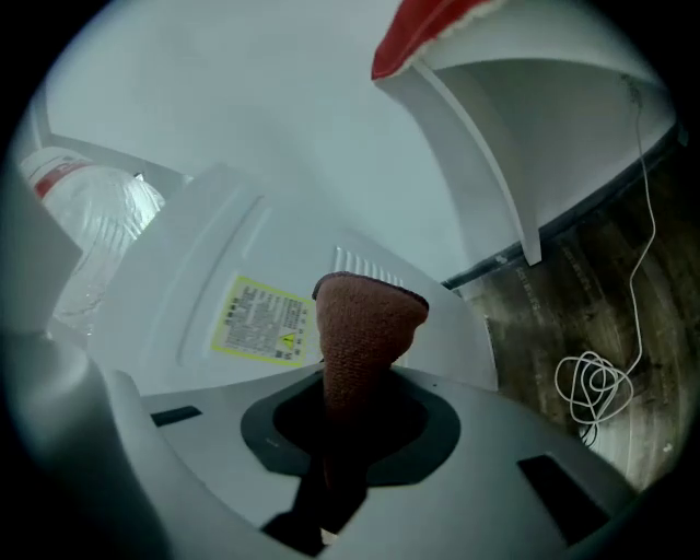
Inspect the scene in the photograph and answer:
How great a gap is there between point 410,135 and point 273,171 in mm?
289

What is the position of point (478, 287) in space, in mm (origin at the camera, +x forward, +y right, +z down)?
(594, 524, 27)

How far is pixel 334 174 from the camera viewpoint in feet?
1.026

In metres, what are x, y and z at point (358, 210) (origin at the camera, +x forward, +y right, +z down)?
(0.388, 0.012, -0.173)

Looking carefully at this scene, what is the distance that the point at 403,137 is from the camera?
24.1 cm

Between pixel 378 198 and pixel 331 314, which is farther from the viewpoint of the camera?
pixel 378 198

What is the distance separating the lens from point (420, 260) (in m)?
0.529

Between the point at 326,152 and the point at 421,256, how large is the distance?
1.316 ft

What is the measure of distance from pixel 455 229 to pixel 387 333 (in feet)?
1.490

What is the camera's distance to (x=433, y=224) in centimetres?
40.3

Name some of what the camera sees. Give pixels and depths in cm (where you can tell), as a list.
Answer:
- reddish-brown cloth (360, 327): 8.0 cm
- coiled cable (596, 383)
- yellow label (257, 318)
- dispenser (208, 263)

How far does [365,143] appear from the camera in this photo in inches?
10.15

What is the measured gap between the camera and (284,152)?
27.1cm

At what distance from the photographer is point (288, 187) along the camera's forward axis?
0.338 meters

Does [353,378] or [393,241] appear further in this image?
[393,241]

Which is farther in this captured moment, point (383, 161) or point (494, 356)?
point (494, 356)

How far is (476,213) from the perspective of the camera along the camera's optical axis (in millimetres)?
355

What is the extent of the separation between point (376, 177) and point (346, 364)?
35.7 centimetres
